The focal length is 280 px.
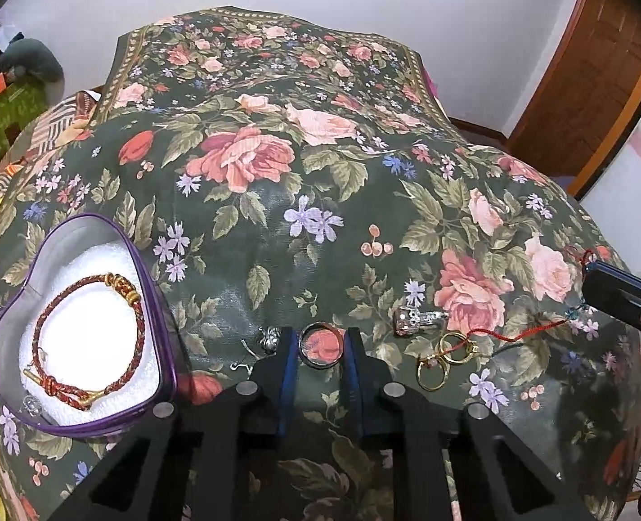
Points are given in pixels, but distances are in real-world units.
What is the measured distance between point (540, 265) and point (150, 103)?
1.555 feet

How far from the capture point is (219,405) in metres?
0.065

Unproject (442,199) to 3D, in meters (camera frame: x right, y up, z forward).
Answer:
(0.077, 0.039, 0.160)

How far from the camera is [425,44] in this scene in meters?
1.078

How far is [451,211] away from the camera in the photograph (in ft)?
0.523

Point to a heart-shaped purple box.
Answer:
(2, 338)

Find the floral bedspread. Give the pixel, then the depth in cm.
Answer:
(321, 203), 13.1 cm

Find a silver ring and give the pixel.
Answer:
(320, 344)

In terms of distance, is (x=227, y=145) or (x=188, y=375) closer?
(x=188, y=375)

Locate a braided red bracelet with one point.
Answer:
(51, 315)

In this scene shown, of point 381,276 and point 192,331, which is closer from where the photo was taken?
point 192,331

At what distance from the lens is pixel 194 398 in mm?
92

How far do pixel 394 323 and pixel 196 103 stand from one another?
0.400 meters

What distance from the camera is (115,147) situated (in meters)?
0.138

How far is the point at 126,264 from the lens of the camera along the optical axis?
89mm

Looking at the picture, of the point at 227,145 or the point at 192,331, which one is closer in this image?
the point at 192,331

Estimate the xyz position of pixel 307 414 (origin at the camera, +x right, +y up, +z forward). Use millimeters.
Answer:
(-5, -60, 97)

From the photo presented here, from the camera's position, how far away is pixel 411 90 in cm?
53.1

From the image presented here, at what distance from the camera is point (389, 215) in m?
0.144

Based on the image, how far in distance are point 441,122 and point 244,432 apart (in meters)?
0.630

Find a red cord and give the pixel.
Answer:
(536, 329)

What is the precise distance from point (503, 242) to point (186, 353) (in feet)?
0.645
